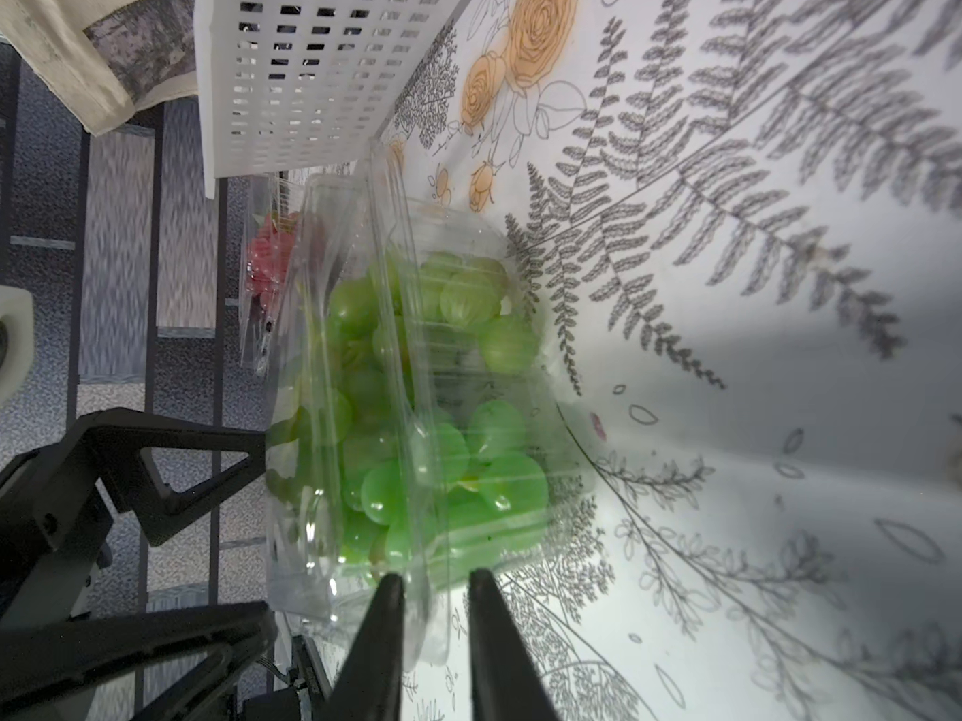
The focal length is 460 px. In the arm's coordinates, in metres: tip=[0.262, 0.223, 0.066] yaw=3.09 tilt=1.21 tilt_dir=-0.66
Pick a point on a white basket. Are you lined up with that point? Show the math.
White basket: at (325, 5)
Spot straight below the gripper: (634, 557)
Gap right in the picture ≈ -0.078 m
Gap up in the picture ≈ 0.180 m
Picture right, in the arm's axes = (cos(yaw), sin(yaw)) = (cos(3.09), sin(3.09)) = (-0.999, 0.052)
Picture up, in the arm's axes = (-sin(yaw), cos(yaw)) = (-0.052, -0.999)
Move = gap right × picture right + gap up × picture up = -0.078 × (-0.999, 0.052) + 0.180 × (-0.052, -0.999) = (0.069, -0.184) m
Goal = tip + move = (0.262, 0.223) + (0.069, -0.184) = (0.331, 0.039) m
Length of the move = √(0.069² + (-0.184)²) = 0.197 m
Lined up (within 0.02 m)? 0.197 ≥ 0.02, so no
